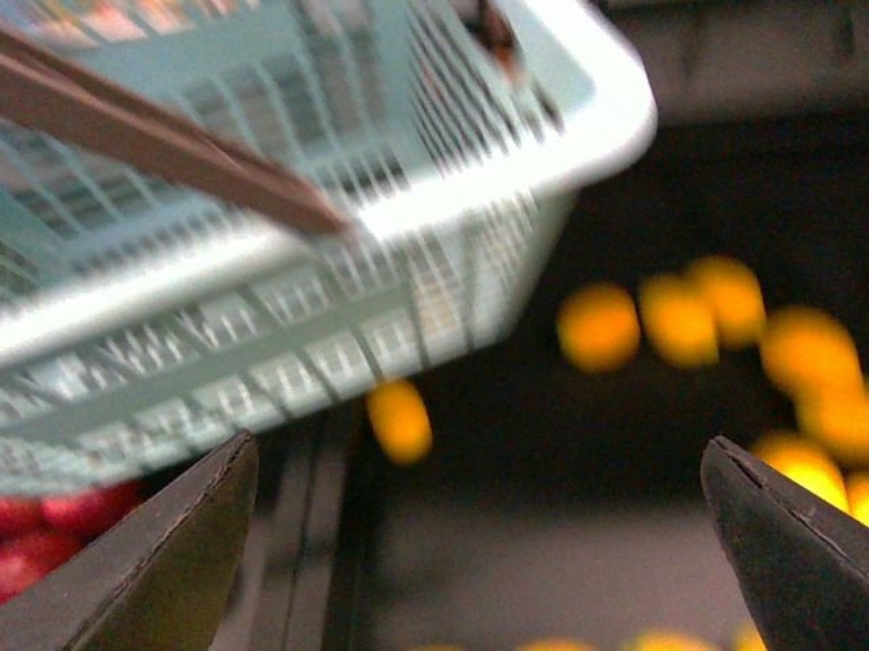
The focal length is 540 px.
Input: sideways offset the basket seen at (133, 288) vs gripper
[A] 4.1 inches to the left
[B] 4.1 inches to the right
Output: A
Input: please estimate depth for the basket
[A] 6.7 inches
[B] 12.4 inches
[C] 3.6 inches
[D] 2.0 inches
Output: A
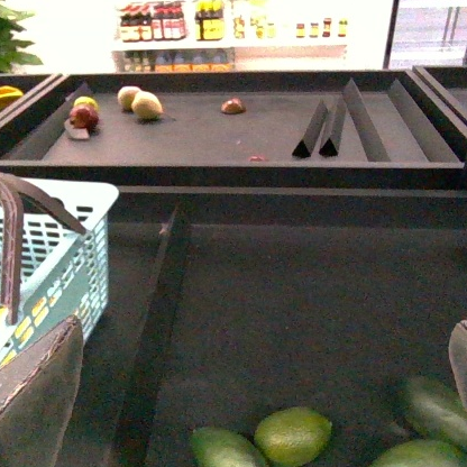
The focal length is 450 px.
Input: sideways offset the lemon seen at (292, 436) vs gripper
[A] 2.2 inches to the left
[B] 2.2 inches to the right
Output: B
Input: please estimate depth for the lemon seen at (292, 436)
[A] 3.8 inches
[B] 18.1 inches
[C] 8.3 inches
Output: B
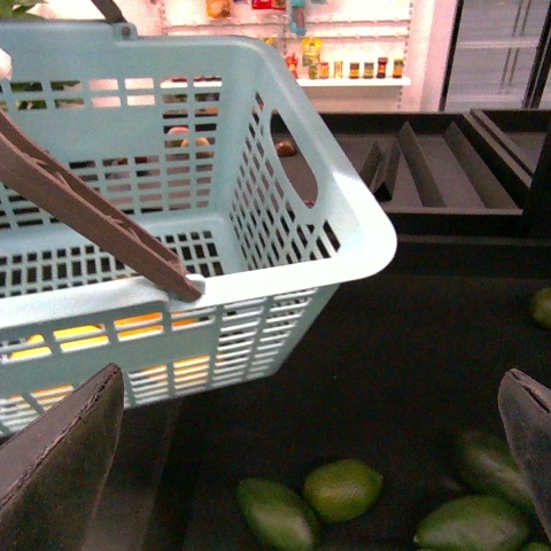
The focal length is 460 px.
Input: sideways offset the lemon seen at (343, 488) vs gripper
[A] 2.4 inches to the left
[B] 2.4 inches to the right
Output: B
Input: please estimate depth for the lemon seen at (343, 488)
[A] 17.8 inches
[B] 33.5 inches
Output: A
